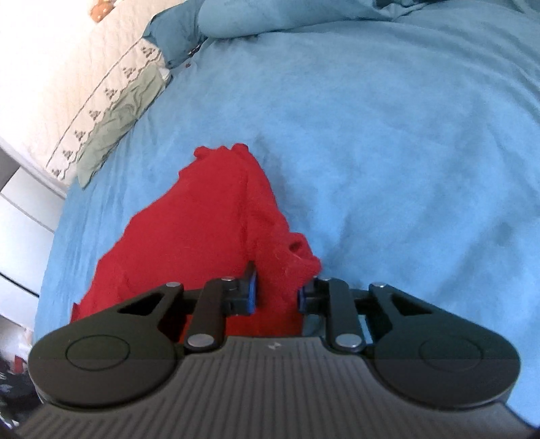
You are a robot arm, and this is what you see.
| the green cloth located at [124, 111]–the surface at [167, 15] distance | 54.8 cm |
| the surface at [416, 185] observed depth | 14.8 cm |
